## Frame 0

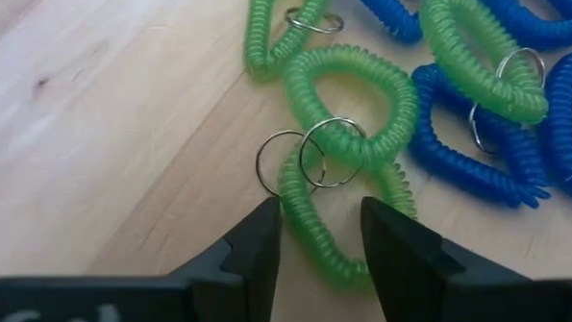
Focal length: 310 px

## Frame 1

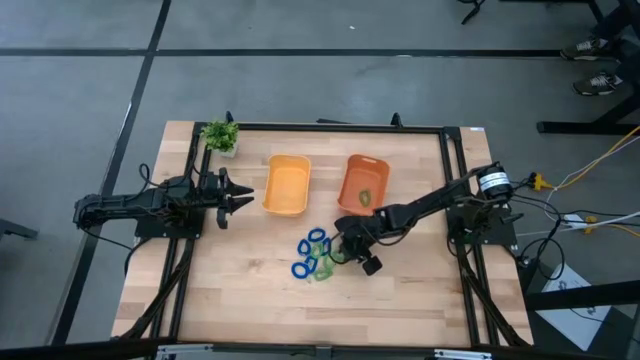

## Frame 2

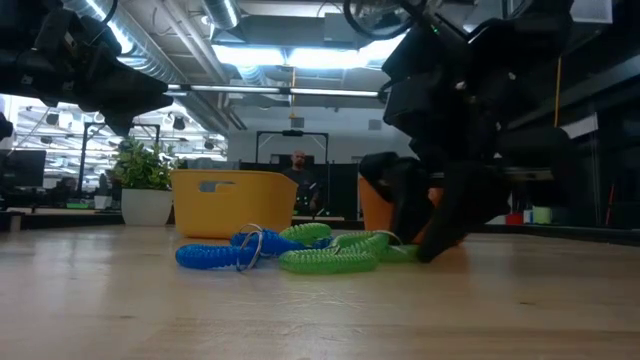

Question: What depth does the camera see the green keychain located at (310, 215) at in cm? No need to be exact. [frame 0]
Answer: 11 cm

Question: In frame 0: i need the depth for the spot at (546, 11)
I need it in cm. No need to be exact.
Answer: 14 cm

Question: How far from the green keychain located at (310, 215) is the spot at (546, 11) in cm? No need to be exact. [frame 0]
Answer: 14 cm

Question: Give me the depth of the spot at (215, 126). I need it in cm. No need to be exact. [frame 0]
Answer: 12 cm

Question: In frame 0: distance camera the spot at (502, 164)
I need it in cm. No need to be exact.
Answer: 12 cm

